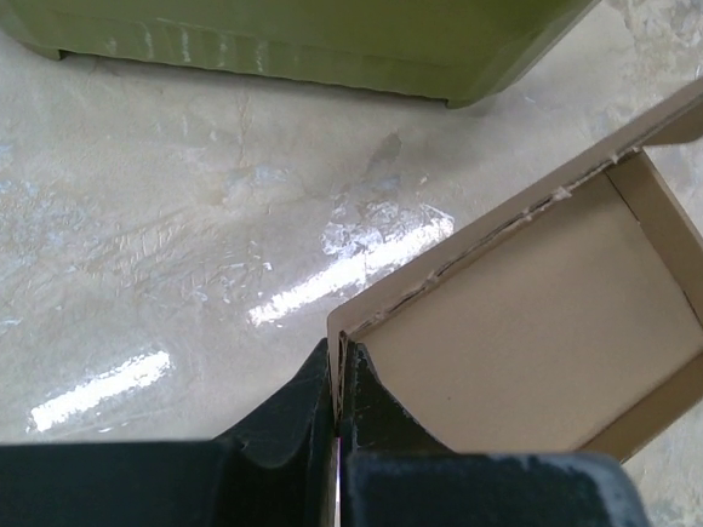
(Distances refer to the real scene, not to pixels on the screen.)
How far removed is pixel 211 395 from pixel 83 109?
18.0 cm

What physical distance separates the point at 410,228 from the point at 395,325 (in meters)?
0.07

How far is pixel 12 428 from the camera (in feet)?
0.78

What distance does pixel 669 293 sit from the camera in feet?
0.95

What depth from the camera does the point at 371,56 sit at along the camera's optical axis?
0.25 metres

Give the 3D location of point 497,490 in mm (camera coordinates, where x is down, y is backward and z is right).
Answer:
(15, -31, 10)

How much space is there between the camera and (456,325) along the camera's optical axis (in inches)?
10.83

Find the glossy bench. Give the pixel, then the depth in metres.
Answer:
(350,239), 0.290 metres

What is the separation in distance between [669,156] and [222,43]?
0.33 m

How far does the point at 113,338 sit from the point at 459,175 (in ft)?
0.76

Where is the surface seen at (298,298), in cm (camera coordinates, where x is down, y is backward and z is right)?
(2.1, -27.7, -3.1)

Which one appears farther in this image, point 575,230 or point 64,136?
point 575,230

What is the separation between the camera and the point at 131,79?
28.7 centimetres

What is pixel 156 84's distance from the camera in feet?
0.95

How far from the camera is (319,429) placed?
8.3 centimetres

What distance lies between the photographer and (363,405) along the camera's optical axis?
92 millimetres

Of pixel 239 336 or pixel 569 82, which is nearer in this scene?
pixel 239 336

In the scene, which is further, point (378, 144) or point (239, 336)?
point (378, 144)
